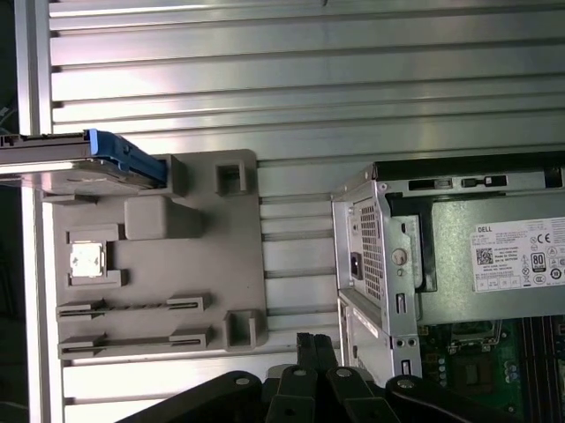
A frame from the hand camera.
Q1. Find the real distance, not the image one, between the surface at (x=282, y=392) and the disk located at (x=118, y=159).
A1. 0.195 m

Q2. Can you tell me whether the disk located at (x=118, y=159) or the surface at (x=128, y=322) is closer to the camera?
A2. the disk located at (x=118, y=159)

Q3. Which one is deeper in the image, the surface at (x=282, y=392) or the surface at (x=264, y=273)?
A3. the surface at (x=264, y=273)

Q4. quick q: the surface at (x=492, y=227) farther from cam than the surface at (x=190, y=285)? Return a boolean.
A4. false

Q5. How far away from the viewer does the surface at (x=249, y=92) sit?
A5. 0.379 m

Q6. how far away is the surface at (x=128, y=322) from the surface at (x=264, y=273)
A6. 0.150 m

